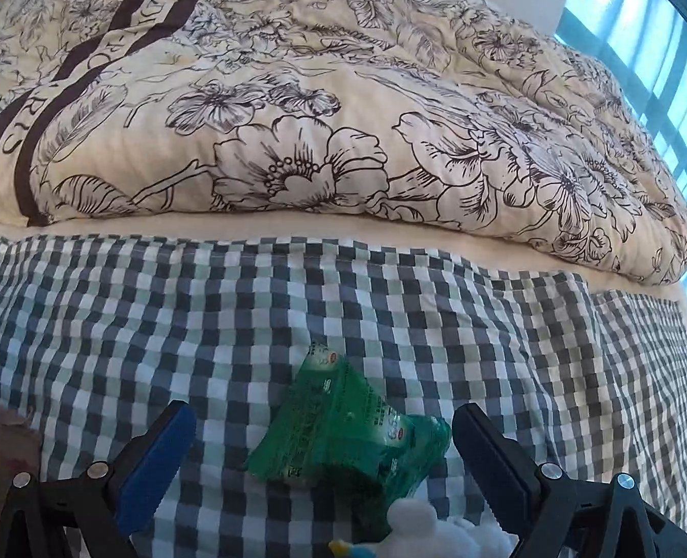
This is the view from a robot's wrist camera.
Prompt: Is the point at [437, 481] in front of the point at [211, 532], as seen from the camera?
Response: No

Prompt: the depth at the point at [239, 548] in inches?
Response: 3.3 in or so.

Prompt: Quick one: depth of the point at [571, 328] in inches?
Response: The camera is 6.7 in from the point at [571, 328].

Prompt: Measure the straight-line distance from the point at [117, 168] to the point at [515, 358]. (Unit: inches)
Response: About 11.1 in apart.

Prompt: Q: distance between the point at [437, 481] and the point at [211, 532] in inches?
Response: Around 4.0 in, point to point.

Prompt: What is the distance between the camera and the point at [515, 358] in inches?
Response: 6.4 in from the camera.

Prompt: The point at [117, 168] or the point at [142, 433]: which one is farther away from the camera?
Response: Looks like the point at [117, 168].

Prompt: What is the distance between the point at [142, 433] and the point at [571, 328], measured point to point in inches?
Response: Estimated: 10.0 in.

